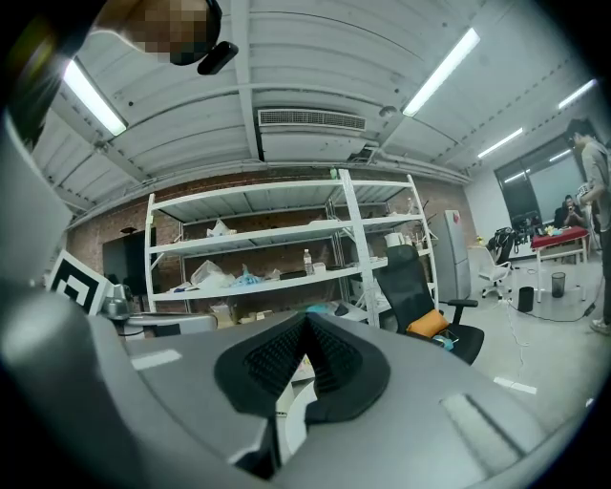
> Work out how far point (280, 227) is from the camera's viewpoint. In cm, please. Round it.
178
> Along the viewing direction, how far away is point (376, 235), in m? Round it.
2.03
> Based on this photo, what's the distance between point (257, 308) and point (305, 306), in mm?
609
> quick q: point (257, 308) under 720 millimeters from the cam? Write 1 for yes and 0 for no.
0
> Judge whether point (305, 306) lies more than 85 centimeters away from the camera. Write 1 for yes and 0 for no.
1
